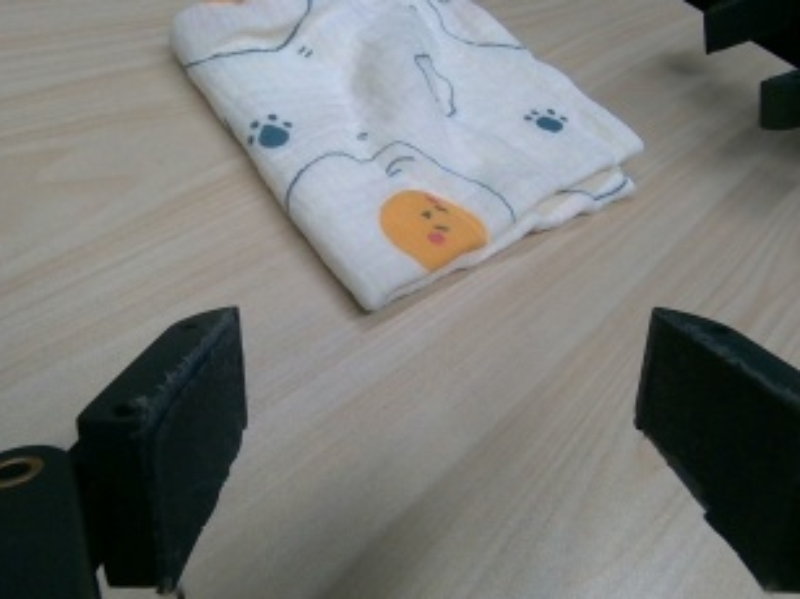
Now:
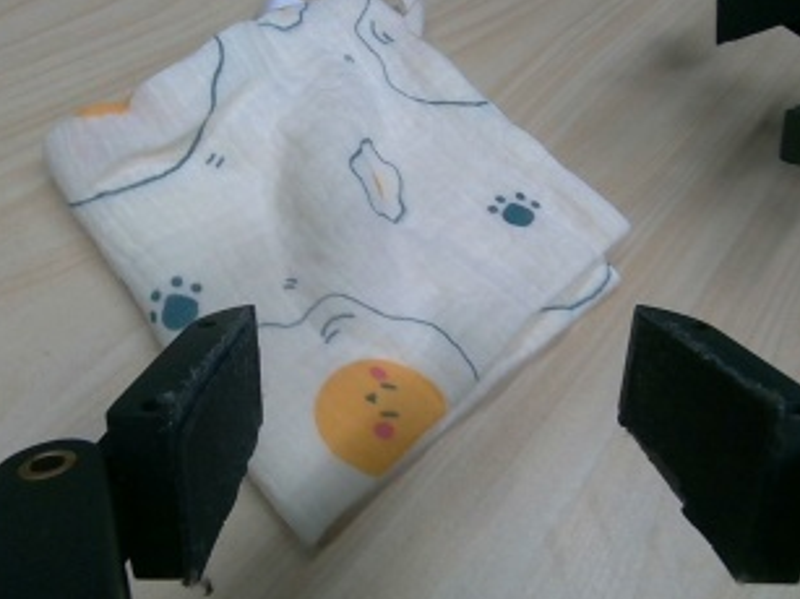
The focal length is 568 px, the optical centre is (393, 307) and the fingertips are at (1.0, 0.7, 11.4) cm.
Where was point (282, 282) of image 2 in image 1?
[356, 133]
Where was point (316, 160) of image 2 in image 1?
[388, 54]
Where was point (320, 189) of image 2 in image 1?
[391, 73]
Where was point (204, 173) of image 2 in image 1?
[295, 59]
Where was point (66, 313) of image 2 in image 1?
[177, 138]
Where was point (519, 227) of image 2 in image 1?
[550, 132]
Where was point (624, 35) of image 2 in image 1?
[634, 42]
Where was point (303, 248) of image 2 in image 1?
[373, 114]
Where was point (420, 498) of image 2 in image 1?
[463, 305]
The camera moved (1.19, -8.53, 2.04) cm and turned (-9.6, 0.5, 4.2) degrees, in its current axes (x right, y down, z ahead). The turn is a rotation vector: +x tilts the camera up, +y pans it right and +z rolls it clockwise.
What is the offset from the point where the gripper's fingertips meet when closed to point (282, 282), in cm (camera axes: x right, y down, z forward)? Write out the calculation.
Same point in image 1: (356, 133)
Lens distortion: small
With the camera's turn undone = (356, 133) rotated by (9.6, -0.5, -4.2) degrees = (331, 26)
Parallax in y = 26 - 282 = -256 px
Pixels from centre = 26 - 307 = -281 px
Depth = (focal length * move down - pixels from centre * move ahead) / parallax = (568 * (-8.53) - (-281) * 2.04) / (-256) = (-4845.04 - (-573.24)) / (-256) = -4271.8 / (-256) = 16.7 cm
Right of the camera = (x - centre x) * depth / focal length = (282 - 393) * 16.7 / 568 = -3.3 cm
Down from the camera = (y - centre y) * depth / focal length = (282 - 307) * 16.7 / 568 = -0.7 cm
Offset = (right, down, depth) - fingertips = (-3.3, -0.7, 16.7) - (1.0, 0.7, 11.4) = (-4.3, -1.4, 5.3) cm
Between the fingers? no
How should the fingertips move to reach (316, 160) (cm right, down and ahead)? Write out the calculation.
Same point in image 1: (388, 54)
Lens distortion: small
With the camera's turn undone = (388, 54) rotated by (9.6, -0.5, -4.2) degrees = (358, -69)
Parallax in y = -69 - 160 = -229 px
Pixels from centre = -69 - 307 = -376 px
Depth = (focal length * move down - pixels from centre * move ahead) / parallax = (568 * (-8.53) - (-376) * 2.04) / (-229) = (-4845.04 - (-767.04)) / (-229) = -4078 / (-229) = 17.8 cm
Right of the camera = (x - centre x) * depth / focal length = (316 - 393) * 17.8 / 568 = -2.4 cm
Down from the camera = (y - centre y) * depth / focal length = (160 - 307) * 17.8 / 568 = -4.6 cm
Offset = (right, down, depth) - fingertips = (-2.4, -4.6, 17.8) - (1.0, 0.7, 11.4) = (-3.4, -5.3, 6.4) cm
Between the fingers? no
